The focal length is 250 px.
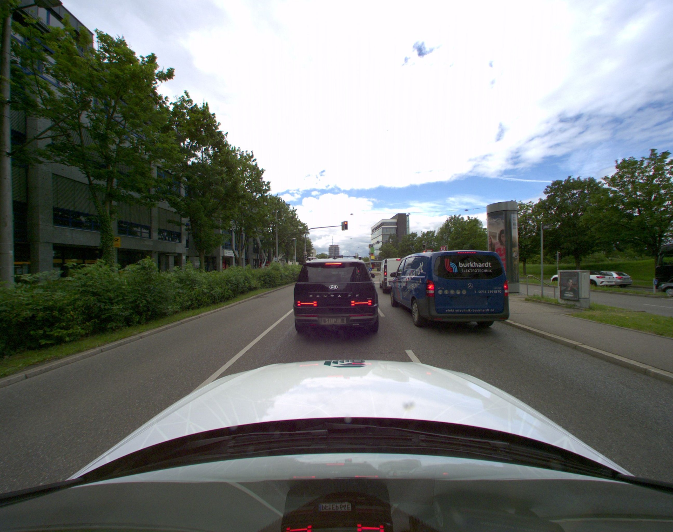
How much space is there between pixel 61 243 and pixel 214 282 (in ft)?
34.5

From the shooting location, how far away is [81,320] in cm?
555

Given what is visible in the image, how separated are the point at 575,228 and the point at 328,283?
128ft

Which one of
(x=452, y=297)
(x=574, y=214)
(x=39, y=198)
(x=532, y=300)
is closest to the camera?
(x=452, y=297)

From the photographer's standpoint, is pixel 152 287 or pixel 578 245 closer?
pixel 152 287

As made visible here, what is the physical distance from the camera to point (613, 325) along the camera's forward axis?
5.66 m

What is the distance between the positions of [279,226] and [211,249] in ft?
75.0

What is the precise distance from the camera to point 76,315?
5319mm

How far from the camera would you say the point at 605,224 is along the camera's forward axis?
2370cm

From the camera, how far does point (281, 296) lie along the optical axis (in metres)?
13.9

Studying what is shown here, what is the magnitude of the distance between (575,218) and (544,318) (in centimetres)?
3421

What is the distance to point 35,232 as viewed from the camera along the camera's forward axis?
1290 centimetres

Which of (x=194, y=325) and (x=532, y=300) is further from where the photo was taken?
(x=532, y=300)

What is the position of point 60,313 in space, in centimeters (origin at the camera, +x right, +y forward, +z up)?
(-558, 500, -96)

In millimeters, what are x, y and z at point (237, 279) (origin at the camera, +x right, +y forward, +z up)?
(-5497, 13289, -783)

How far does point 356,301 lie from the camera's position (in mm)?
5050

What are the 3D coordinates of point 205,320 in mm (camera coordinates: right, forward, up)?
(-4260, 7915, -1723)

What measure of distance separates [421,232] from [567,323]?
5697 cm

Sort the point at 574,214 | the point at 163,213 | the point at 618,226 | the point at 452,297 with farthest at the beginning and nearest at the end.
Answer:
the point at 574,214, the point at 618,226, the point at 163,213, the point at 452,297

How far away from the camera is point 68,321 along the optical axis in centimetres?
518

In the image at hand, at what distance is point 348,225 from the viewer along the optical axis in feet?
92.0

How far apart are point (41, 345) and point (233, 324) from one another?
3.52 metres

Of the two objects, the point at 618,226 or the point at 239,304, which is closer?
the point at 239,304
